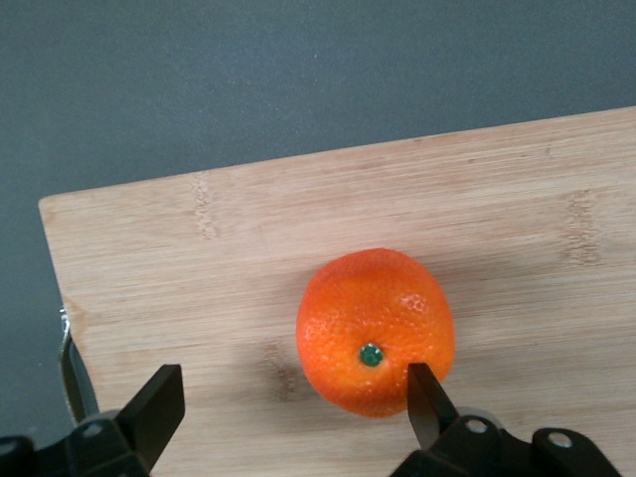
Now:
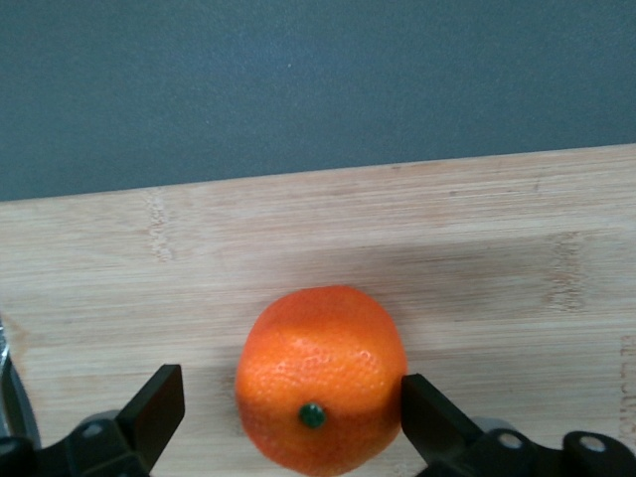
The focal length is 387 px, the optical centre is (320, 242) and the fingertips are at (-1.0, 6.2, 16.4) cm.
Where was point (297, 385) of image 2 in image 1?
[357, 327]
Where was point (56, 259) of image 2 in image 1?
[111, 243]
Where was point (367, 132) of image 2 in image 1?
[388, 112]
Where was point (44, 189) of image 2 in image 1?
[98, 180]
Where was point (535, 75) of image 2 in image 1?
[540, 50]
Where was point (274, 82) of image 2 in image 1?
[302, 72]
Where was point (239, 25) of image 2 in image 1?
[269, 23]
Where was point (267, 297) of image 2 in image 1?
[304, 267]
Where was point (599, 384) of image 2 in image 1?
[619, 333]
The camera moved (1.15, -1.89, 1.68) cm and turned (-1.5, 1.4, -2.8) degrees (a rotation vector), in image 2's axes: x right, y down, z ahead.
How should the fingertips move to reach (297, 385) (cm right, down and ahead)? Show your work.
Same point in image 1: (357, 327)
Lens distortion: small
Without the rotation = (357, 327) rotated by (1.5, -1.4, 2.8) degrees = (343, 318)
Parallax in y = 318 - 385 = -67 px
Pixels from centre = 318 - 242 = 76 px
Depth = (focal length * move down - pixels from centre * move ahead) / parallax = (387 * (-1.89) - 76 * 1.68) / (-67) = (-731.43 - 127.68) / (-67) = -859.11 / (-67) = 12.8 cm
Right of the camera = (x - centre x) * depth / focal length = (297 - 320) * 12.8 / 387 = -0.8 cm
Down from the camera = (y - centre y) * depth / focal length = (385 - 242) * 12.8 / 387 = 4.7 cm
Offset = (right, down, depth) - fingertips = (-0.8, 4.7, 12.8) - (-1.0, 6.2, 16.4) = (0.2, -1.5, -3.6) cm
Between the fingers? maybe
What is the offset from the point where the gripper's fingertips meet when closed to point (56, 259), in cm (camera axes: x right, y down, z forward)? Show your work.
Same point in image 1: (111, 243)
Lens distortion: small
Without the rotation = (111, 243) rotated by (1.5, -1.4, 2.8) degrees = (99, 222)
Parallax in x = 99 - 56 = 43 px
Pixels from centre = 99 - 320 = -221 px
Depth = (focal length * move right - pixels from centre * move ahead) / parallax = (387 * 1.15 - (-221) * 1.68) / 43 = (445.05 - (-371.28)) / 43 = 816.33 / 43 = 19.0 cm
Right of the camera ~ -13.2 cm
Down from the camera ~ 0.8 cm
Offset = (right, down, depth) - fingertips = (-13.2, 0.8, 19.0) - (-1.0, 6.2, 16.4) = (-12.2, -5.4, 2.6) cm
Between the fingers? no
